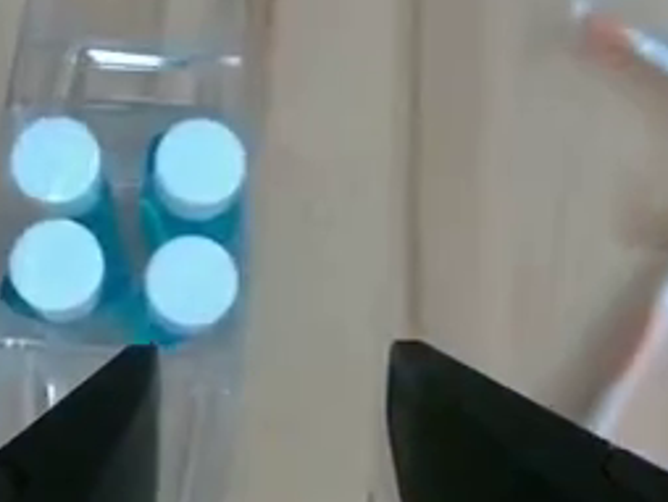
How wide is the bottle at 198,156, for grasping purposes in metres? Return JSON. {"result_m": 0.024}
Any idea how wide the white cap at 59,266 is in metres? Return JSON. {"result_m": 0.024}
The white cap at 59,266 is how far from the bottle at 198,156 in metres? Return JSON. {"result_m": 0.044}
